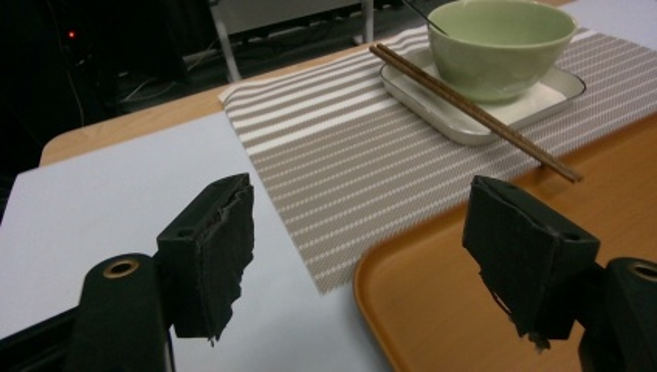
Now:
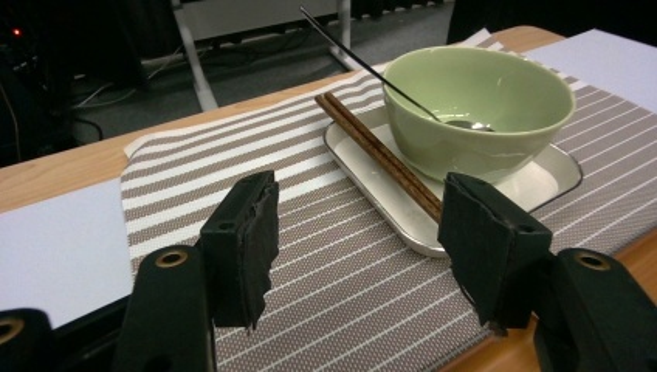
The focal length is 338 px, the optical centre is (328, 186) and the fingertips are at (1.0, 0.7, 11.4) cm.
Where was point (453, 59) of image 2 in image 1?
[482, 9]
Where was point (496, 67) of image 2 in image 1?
[517, 12]
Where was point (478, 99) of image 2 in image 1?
[503, 34]
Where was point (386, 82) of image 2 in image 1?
[430, 23]
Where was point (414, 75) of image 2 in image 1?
[451, 21]
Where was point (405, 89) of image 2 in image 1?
[444, 29]
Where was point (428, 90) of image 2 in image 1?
[463, 31]
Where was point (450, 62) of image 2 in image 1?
[479, 11]
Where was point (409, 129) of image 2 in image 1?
[450, 55]
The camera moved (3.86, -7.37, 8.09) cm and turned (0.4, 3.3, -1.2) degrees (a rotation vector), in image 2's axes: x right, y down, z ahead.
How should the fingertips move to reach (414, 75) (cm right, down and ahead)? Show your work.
In image 1: (451, 21)
Lens distortion: small
With the camera's turn undone = (451, 21) rotated by (-0.4, -3.3, 1.2) degrees = (432, 29)
Disparity in y = 29 - 75 = -46 px
Pixels from centre = 29 - 186 = -157 px
Depth = (focal length * move down - pixels from centre * move ahead) / disparity = (338 * (-7.37) - (-157) * 8.09) / (-46) = (-2491.06 - (-1270.13)) / (-46) = -1220.93 / (-46) = 26.5 cm
Right of the camera = (x - centre x) * depth / focal length = (414 - 328) * 26.5 / 338 = 6.7 cm
Down from the camera = (y - centre y) * depth / focal length = (75 - 186) * 26.5 / 338 = -8.7 cm
From the fingertips = (right, down, depth) - fingertips = (6.7, -8.7, 26.5) - (1.0, 0.7, 11.4) = (5.7, -9.4, 15.1) cm
Would the fingertips close on that exact spot? no
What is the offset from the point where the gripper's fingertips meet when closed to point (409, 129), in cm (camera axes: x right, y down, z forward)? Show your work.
In image 1: (450, 55)
Lens distortion: small
With the camera's turn undone = (450, 55) rotated by (-0.4, -3.3, 1.2) degrees = (431, 62)
Disparity in y = 62 - 129 = -67 px
Pixels from centre = 62 - 186 = -124 px
Depth = (focal length * move down - pixels from centre * move ahead) / disparity = (338 * (-7.37) - (-124) * 8.09) / (-67) = (-2491.06 - (-1003.16)) / (-67) = -1487.9 / (-67) = 22.2 cm
Right of the camera = (x - centre x) * depth / focal length = (409 - 328) * 22.2 / 338 = 5.3 cm
Down from the camera = (y - centre y) * depth / focal length = (129 - 186) * 22.2 / 338 = -3.7 cm
From the fingertips = (right, down, depth) - fingertips = (5.3, -3.7, 22.2) - (1.0, 0.7, 11.4) = (4.3, -4.4, 10.8) cm
Would the fingertips close on that exact spot? no
